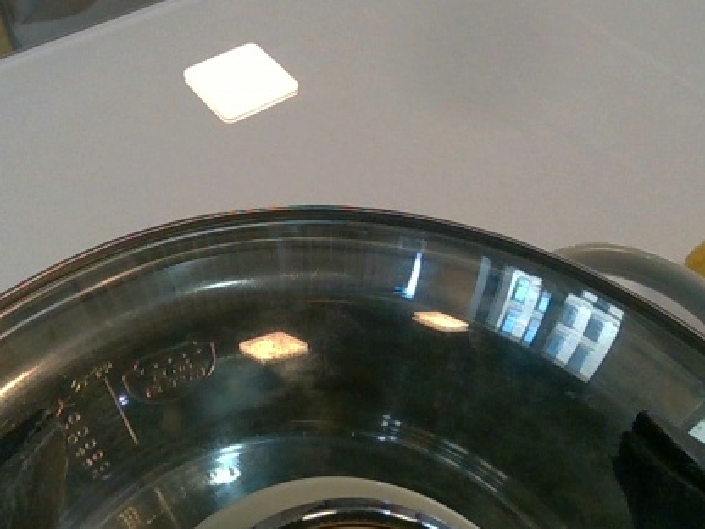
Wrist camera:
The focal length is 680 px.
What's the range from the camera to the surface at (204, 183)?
It's about 16.1 inches away.
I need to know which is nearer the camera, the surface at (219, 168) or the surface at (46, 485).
Should be the surface at (46, 485).
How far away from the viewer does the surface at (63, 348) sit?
The depth is 6.6 inches.
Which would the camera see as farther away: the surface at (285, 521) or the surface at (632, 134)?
The surface at (632, 134) is further.
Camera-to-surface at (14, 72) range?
18.4 inches, roughly.
